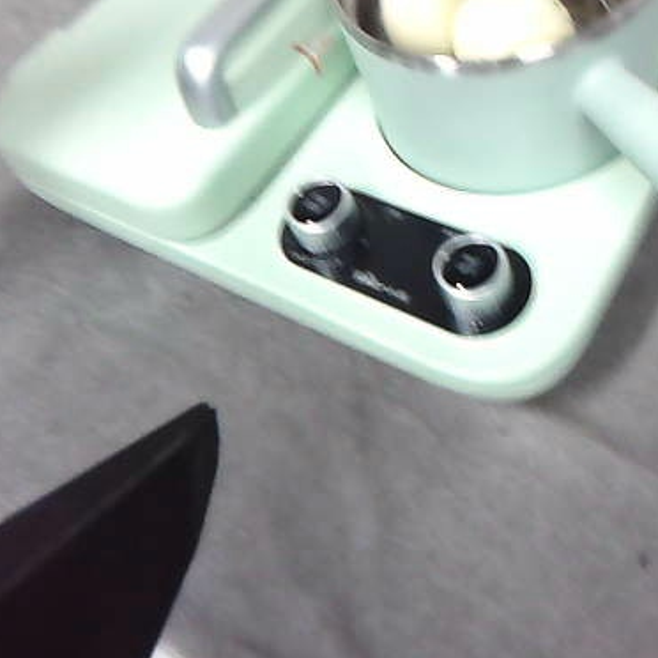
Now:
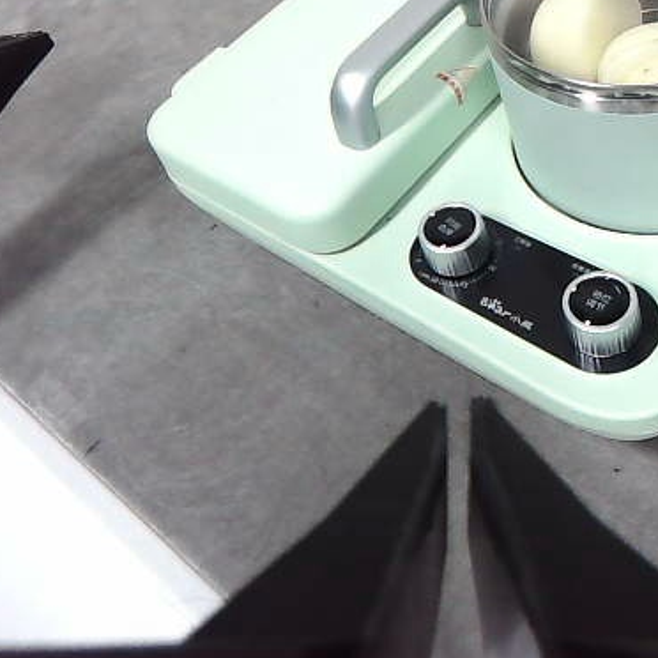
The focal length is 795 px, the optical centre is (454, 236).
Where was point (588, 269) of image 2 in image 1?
[457, 234]
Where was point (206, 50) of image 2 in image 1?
[48, 36]
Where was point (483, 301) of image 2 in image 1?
[357, 276]
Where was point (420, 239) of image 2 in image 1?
[287, 218]
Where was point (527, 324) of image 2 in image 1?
[403, 296]
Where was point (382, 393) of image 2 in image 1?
[265, 380]
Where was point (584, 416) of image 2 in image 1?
[464, 382]
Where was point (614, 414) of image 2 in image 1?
[496, 378]
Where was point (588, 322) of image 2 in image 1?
[462, 289]
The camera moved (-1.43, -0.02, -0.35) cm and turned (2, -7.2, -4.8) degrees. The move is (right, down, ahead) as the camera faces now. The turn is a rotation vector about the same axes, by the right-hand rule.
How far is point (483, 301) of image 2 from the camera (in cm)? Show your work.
Same point in image 1: (357, 276)
Lens distortion: small
Without the rotation = (357, 276) rotated by (-2, 7.2, 4.8) degrees = (453, 299)
Disparity in x = 453 - 483 = -30 px
Pixels from centre = 453 - 454 = -1 px
Depth = (focal length · move right - pixels from centre · move ahead) / disparity = (795 · (-1.43) - (-1) · (-0.35)) / (-30) = (-1136.85 - 0.35) / (-30) = -1137.2 / (-30) = 37.9 cm
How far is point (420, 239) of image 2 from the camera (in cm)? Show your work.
Same point in image 1: (287, 218)
Lens distortion: small
Without the rotation = (287, 218) rotated by (-2, 7.2, 4.8) degrees = (390, 236)
Disparity in x = 390 - 420 = -30 px
Pixels from centre = 390 - 454 = -64 px
Depth = (focal length · move right - pixels from centre · move ahead) / disparity = (795 · (-1.43) - (-64) · (-0.35)) / (-30) = (-1136.85 - 22.4) / (-30) = -1159.25 / (-30) = 38.6 cm
